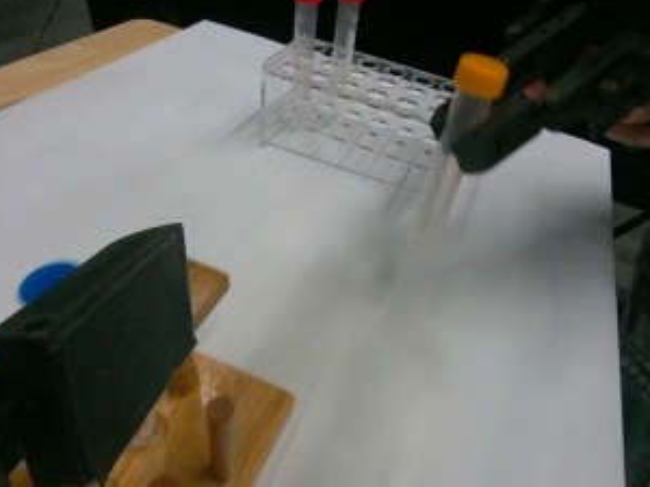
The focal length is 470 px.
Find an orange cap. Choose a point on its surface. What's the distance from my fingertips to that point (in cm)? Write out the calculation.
Where the fingertips would meet: at (404, 259), depth ≈ 11.4 cm
Orange cap: at (479, 76), depth ≈ 19.6 cm
Forward = object depth - fingertip depth = 19.6 - 11.4 = 8.2 cm
Right of the fingertips ≈ 3.9 cm
Down from the fingertips ≈ -7.1 cm
Distance = sqrt(forward^2 + right^2 + down^2) = sqrt(8.2^2 + 3.9^2 + (-7.1)^2) = 11.5 cm
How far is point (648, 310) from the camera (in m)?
0.08
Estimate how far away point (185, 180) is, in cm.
35.3
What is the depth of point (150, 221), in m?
0.32
